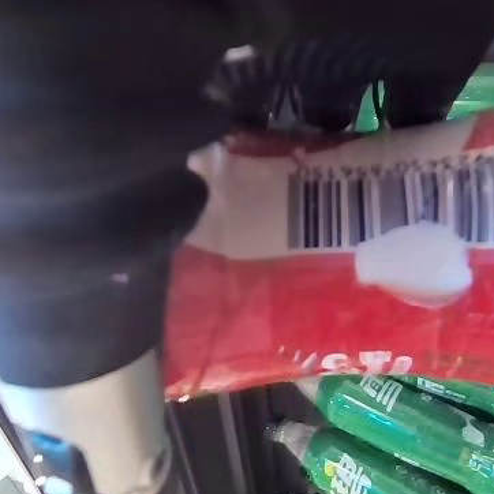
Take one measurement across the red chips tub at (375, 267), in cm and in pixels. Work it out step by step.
Physical size: about 5.0 cm
Opposite edges: (371, 137), (380, 373)
Apparent size = sqrt((380 - 371)^2 + (373 - 137)^2) = 236 px
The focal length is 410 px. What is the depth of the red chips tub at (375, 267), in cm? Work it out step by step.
Distance from the camera = focal length * physical size / apparent size = 410 * 5.0 / 236 = 8.7 cm
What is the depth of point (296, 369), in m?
0.089
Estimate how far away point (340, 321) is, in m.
0.085
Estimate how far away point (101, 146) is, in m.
0.046
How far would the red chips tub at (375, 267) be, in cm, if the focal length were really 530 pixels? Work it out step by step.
Distance from the camera = focal length * physical size / apparent size = 530 * 5.0 / 236 = 11.2 cm
